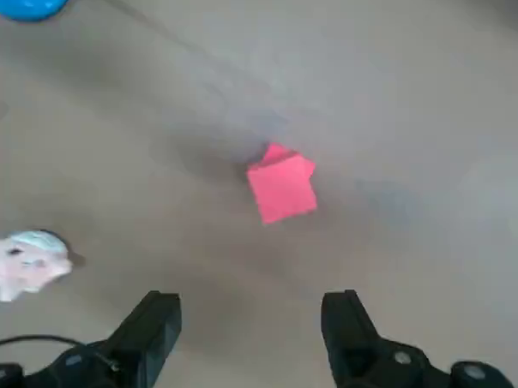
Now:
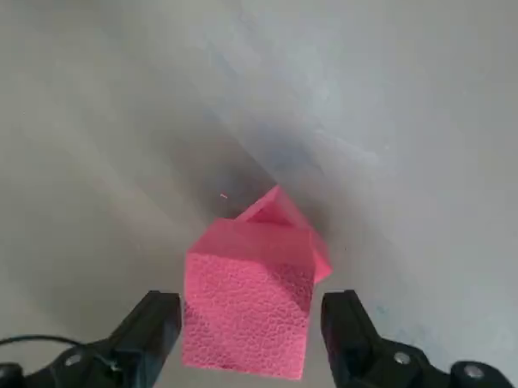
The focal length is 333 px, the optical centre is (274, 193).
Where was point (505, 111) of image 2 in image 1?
[370, 49]
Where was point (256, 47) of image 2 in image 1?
[229, 75]
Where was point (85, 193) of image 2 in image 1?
[171, 194]
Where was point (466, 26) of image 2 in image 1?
[329, 16]
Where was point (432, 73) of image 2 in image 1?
[324, 47]
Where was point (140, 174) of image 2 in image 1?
[197, 169]
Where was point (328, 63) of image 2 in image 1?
[269, 67]
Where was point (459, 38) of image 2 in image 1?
[329, 24]
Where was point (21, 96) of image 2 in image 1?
[117, 157]
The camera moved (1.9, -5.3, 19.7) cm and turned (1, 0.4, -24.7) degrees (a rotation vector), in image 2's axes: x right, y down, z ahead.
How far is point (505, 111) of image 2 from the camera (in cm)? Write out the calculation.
Same point in image 1: (370, 49)
Lens distortion: small
Without the rotation = (370, 49) rotated by (-1, -0.4, 24.7) degrees = (417, 108)
Parallax in x = 417 - 505 = -88 px
Pixels from centre = 417 - 274 = 143 px
Depth = (focal length * move right - pixels from centre * move ahead) / parallax = (333 * 1.9 - 143 * 19.7) / (-88) = (632.7 - 2817.1) / (-88) = -2184.4 / (-88) = 24.8 cm
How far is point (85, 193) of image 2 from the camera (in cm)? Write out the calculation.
Same point in image 1: (171, 194)
Lens distortion: small
Without the rotation = (171, 194) rotated by (-1, -0.4, 24.7) degrees = (176, 156)
Parallax in x = 176 - 85 = 91 px
Pixels from centre = 176 - 274 = -98 px
Depth = (focal length * move right - pixels from centre * move ahead) / parallax = (333 * 1.9 - (-98) * 19.7) / 91 = (632.7 - (-1930.6)) / 91 = 2563.3 / 91 = 28.2 cm
